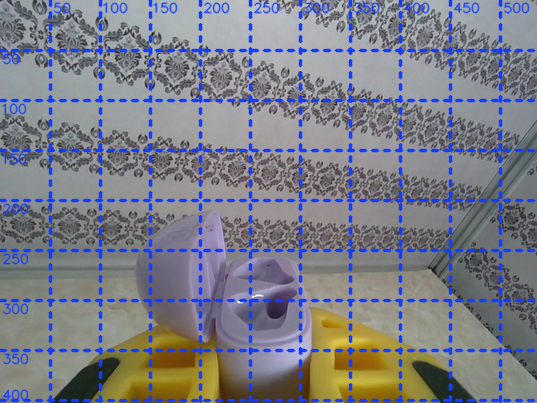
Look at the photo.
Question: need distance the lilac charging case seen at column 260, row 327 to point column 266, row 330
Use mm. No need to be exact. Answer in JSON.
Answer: {"answer_mm": 6}

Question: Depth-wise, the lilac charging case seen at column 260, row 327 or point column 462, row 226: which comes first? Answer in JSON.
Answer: {"answer": "lilac charging case seen at column 260, row 327"}

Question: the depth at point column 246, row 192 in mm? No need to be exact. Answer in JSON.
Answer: {"answer_mm": 574}

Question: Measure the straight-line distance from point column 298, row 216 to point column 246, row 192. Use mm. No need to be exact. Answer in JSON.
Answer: {"answer_mm": 130}

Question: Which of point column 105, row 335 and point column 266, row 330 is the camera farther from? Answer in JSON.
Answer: {"answer": "point column 105, row 335"}

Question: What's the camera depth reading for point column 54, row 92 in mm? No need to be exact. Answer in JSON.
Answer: {"answer_mm": 400}

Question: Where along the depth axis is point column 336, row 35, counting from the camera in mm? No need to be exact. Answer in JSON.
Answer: {"answer_mm": 466}

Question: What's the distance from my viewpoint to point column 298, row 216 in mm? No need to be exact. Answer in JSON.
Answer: {"answer_mm": 647}

